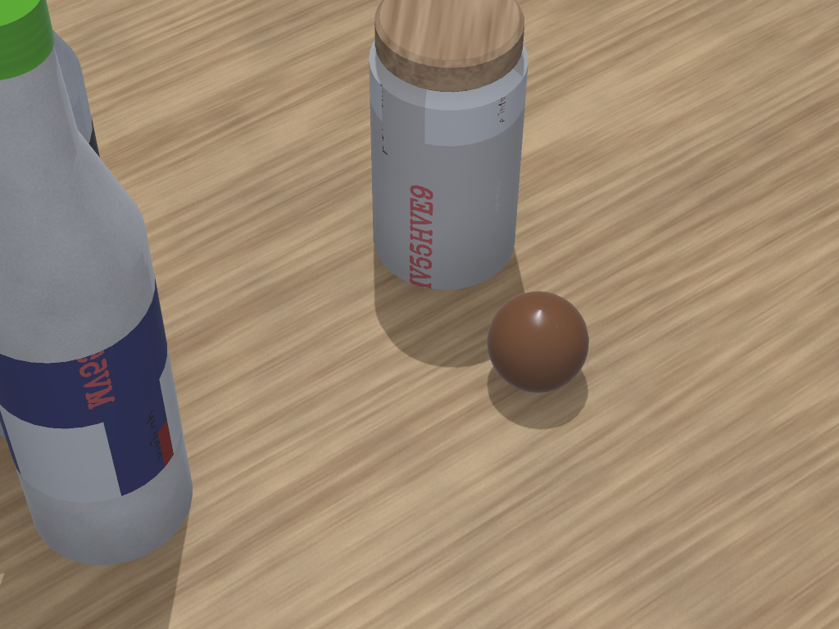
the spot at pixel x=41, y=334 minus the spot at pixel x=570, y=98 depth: -268 mm
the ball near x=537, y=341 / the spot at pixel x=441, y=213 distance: 66 mm
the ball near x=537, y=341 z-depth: 582 mm
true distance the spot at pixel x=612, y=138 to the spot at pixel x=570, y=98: 33 mm
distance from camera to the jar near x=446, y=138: 576 mm
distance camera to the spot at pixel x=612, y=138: 711 mm
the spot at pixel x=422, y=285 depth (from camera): 639 mm
